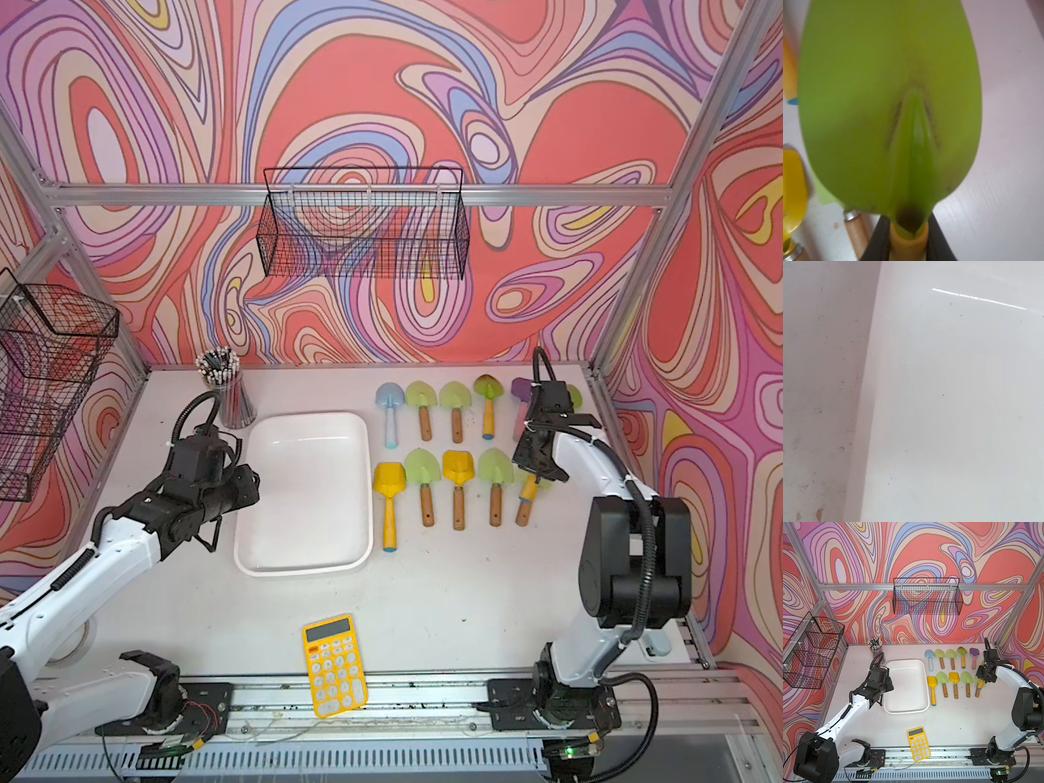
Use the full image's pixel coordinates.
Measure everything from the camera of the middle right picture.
> how far between the storage box at x=1029, y=423 and the spot at x=968, y=345
[A] 7.4 cm
[B] 16.7 cm
[C] 11.1 cm
A
> In this picture, how far from the camera is the storage box at x=1029, y=423?
[A] 8.3 cm
[B] 14.3 cm
[C] 24.8 cm
[D] 43.0 cm
C
> From this vantage point, how far off is the spot at x=980, y=292?
[A] 43.6 cm
[B] 26.4 cm
B
> For this image, determine the depth of the spot at x=1008, y=284.
[A] 17.6 cm
[B] 11.8 cm
[C] 26.0 cm
C
> depth from camera for the spot at x=1021, y=322
[A] 27.0 cm
[B] 58.5 cm
A
> How far into the scene is the spot at x=968, y=345, counting from the camera?
[A] 25.5 cm
[B] 37.2 cm
A
> Estimate how far from the lens the spot at x=1035, y=279 is.
[A] 89.3 cm
[B] 47.7 cm
[C] 13.6 cm
[D] 25.5 cm
D
> The spot at x=1023, y=467 — depth?
[A] 9.4 cm
[B] 5.9 cm
[C] 23.8 cm
[D] 15.0 cm
C
